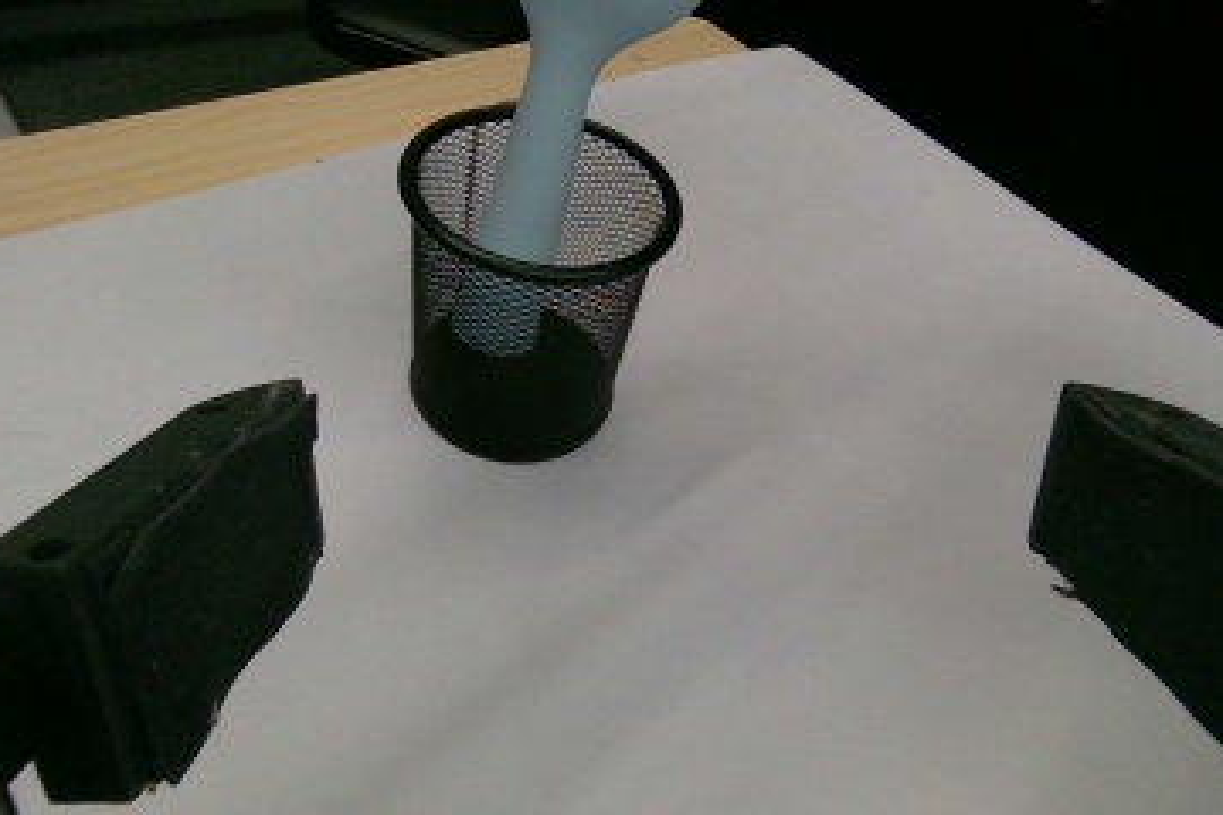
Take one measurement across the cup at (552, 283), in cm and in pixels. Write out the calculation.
True size ≈ 7.7 cm
Edge pixels: (412, 283), (643, 283)
Size in pixels = 643 − 412 = 231 px
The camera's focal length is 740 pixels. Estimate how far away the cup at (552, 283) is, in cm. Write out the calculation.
Distance = focal length × true size ÷ size in pixels = 740 × 7.7 ÷ 231 = 24.7 cm
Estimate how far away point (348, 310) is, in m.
0.315
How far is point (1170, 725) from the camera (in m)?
0.278
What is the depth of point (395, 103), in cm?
45.0
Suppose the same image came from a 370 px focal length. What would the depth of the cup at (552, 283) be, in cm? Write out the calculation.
Distance = focal length × true size ÷ size in pixels = 370 × 7.7 ÷ 231 = 12.3 cm
